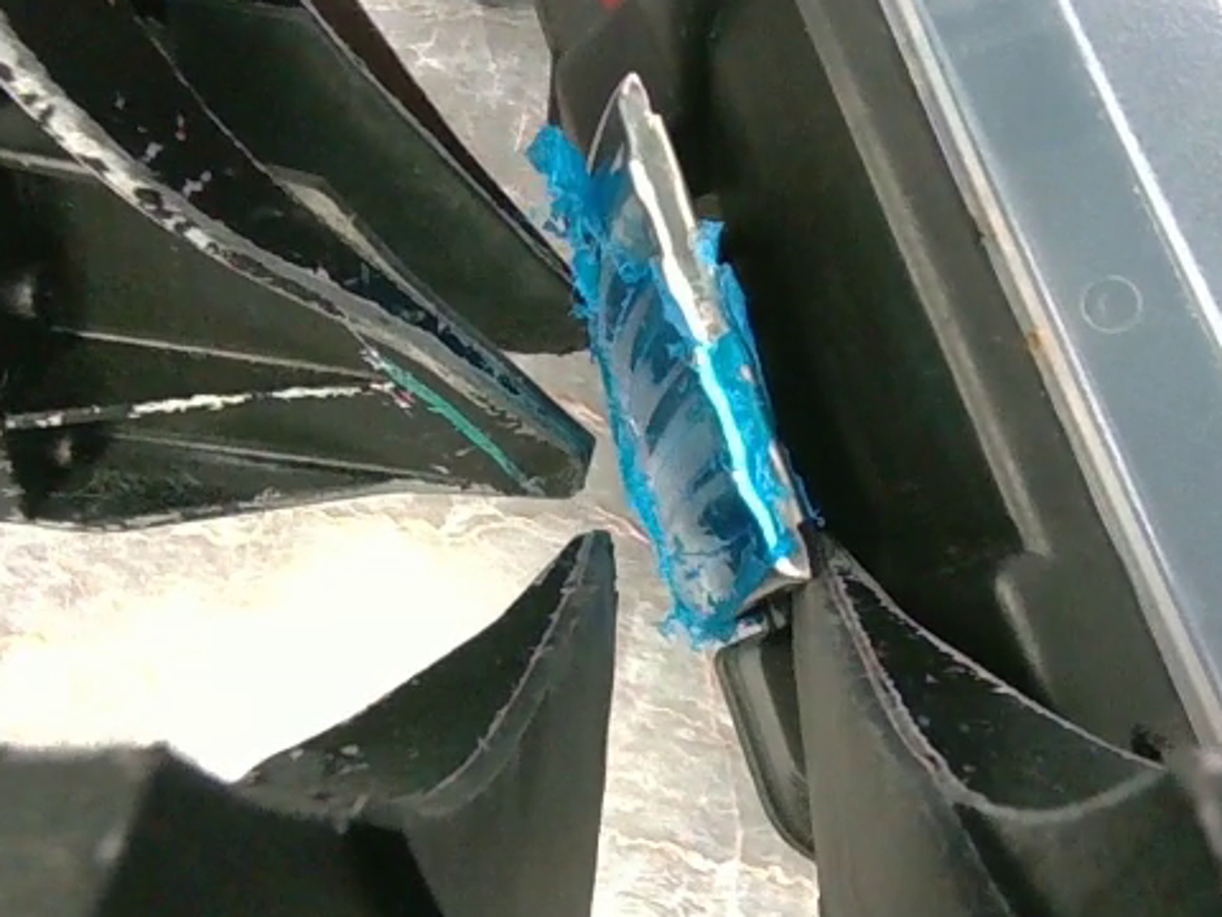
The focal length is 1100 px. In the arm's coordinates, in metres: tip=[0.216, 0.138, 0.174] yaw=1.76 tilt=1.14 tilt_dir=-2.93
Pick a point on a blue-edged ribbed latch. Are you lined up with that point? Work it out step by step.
Blue-edged ribbed latch: at (709, 477)
Spot straight below the gripper: (706, 556)
Offset right in the image ~ 0.001 m
Offset up in the image ~ 0.007 m
Image right, in the arm's axes = (cos(yaw), sin(yaw)) = (cos(1.76), sin(1.76)) = (-0.188, 0.982)
Image up, in the arm's axes = (-sin(yaw), cos(yaw)) = (-0.982, -0.188)
Move = offset right * image right + offset up * image up = 0.001 * (-0.188, 0.982) + 0.007 * (-0.982, -0.188) = (-0.007, 0.000) m
Goal = tip + move = (0.216, 0.138) + (-0.007, 0.000) = (0.209, 0.138) m
Length of the move = sqrt((-0.007)**2 + 0.000**2) = 0.007 m
Lined up (within 0.02 m)? 0.007 < 0.02, so yes
